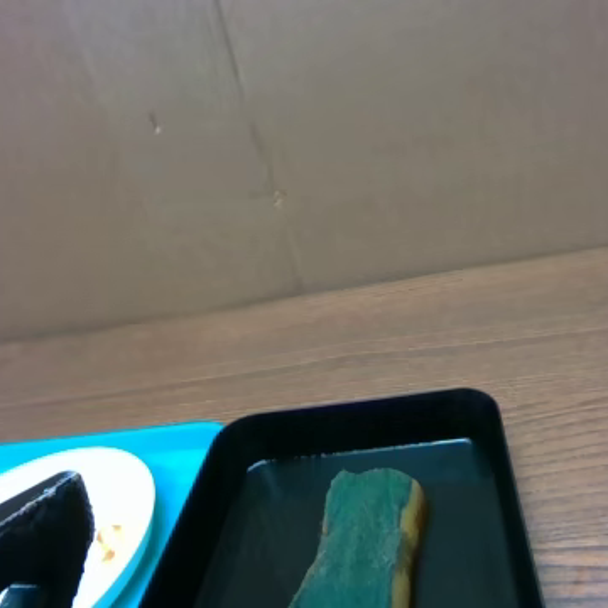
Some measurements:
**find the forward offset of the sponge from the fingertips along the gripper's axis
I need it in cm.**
15.4 centimeters

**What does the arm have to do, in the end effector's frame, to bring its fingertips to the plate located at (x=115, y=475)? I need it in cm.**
left 16.8 centimeters, down 20.3 centimeters, forward 22.9 centimeters

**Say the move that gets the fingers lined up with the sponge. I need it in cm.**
right 1.3 centimeters, down 15.3 centimeters

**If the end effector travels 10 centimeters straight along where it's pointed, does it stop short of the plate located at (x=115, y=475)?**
yes

